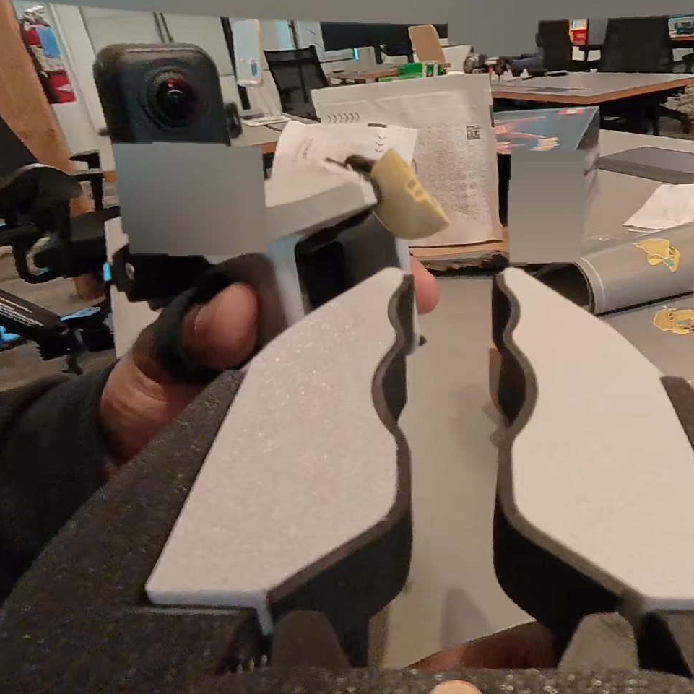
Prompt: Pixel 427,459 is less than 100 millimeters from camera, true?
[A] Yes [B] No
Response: [B] No

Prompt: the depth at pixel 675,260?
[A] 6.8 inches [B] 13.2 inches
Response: [B] 13.2 inches

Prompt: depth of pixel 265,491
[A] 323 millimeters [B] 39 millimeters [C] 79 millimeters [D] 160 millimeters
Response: [C] 79 millimeters

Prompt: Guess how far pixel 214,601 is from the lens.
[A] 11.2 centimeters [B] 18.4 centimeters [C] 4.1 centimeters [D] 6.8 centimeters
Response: [D] 6.8 centimeters

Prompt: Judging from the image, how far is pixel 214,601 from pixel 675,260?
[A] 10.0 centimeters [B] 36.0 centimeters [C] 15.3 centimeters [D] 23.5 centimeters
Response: [B] 36.0 centimeters

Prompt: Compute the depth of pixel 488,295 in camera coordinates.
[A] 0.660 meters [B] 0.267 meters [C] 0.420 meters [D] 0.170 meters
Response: [C] 0.420 meters

